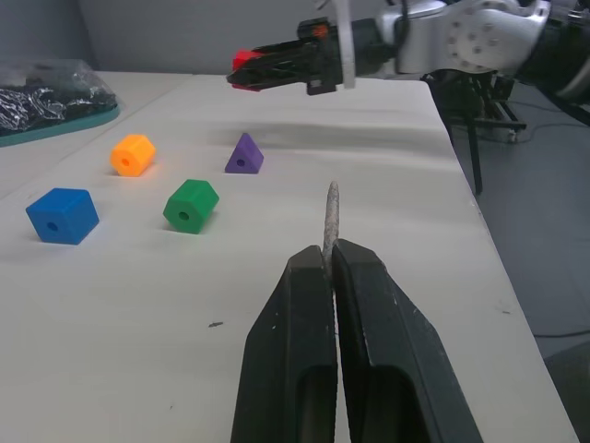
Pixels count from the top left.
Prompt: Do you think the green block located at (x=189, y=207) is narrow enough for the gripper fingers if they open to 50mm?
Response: yes

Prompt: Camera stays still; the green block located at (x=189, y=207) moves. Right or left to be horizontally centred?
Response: right

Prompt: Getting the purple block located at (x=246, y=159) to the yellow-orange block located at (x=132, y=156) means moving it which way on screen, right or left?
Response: left

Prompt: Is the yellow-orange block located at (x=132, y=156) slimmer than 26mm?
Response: no

